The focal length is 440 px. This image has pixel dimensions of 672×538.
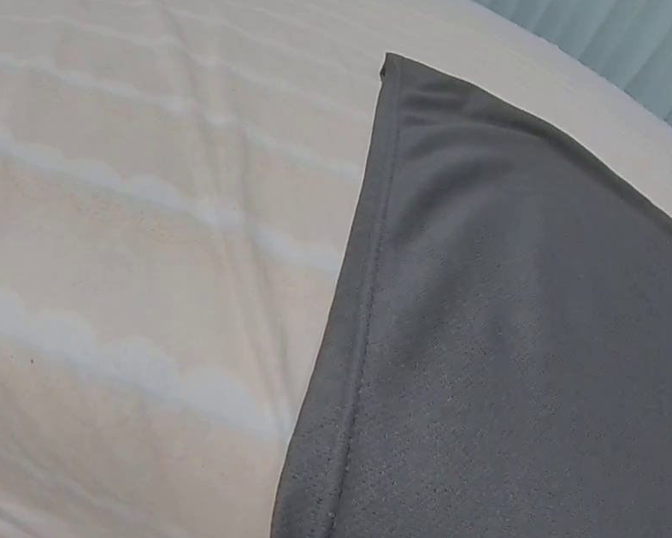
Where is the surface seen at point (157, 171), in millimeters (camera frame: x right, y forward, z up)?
(-80, 198, 47)

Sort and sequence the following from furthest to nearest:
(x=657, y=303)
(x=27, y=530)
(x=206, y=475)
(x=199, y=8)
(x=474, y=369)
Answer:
(x=199, y=8) → (x=657, y=303) → (x=27, y=530) → (x=474, y=369) → (x=206, y=475)

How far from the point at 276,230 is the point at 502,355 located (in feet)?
0.377

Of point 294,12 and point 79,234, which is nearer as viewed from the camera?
point 79,234

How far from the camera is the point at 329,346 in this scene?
0.526 ft

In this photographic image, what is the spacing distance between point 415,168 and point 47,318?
0.667 feet

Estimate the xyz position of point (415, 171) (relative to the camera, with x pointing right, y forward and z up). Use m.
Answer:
(0.045, 0.257, 0.056)

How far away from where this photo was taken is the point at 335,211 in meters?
0.219

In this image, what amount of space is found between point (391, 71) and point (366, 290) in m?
0.259

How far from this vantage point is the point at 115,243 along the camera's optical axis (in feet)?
0.532

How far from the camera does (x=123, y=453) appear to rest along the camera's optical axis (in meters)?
0.134

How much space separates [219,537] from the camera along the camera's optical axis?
0.147 metres

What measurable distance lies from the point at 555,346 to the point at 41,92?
303mm

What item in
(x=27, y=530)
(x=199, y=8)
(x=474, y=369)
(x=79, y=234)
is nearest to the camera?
(x=79, y=234)

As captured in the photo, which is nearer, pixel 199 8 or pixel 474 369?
pixel 474 369

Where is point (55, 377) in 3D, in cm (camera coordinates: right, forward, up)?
(-9.6, 13.1, -3.3)

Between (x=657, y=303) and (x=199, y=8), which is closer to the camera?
(x=657, y=303)

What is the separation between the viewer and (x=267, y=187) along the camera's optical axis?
8.43 inches

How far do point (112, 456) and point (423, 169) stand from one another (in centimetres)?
21.7

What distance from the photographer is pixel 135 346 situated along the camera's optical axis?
13.9 centimetres

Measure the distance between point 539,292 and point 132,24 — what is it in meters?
0.340

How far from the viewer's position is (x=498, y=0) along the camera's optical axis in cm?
145.1

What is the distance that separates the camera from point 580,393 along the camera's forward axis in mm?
197
